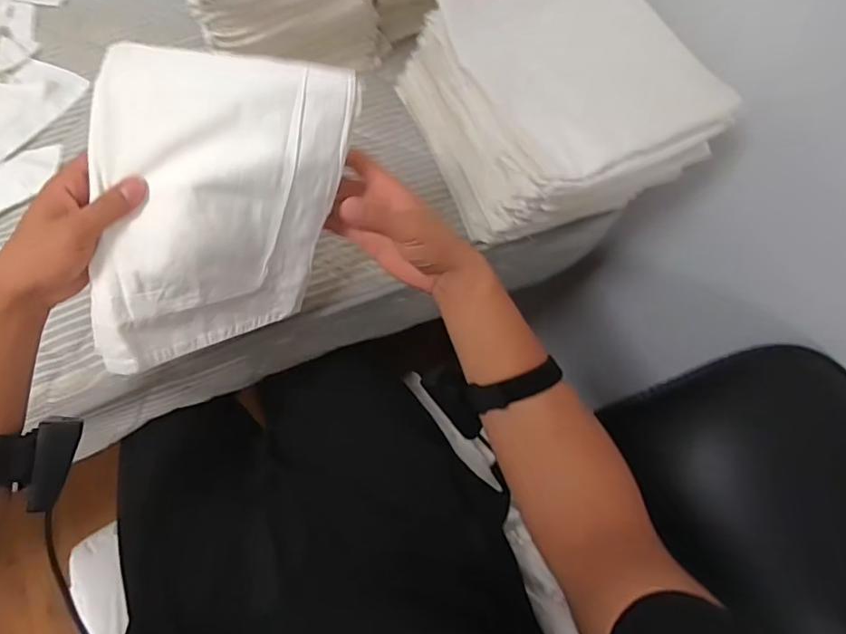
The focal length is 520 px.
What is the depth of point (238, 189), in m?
0.407
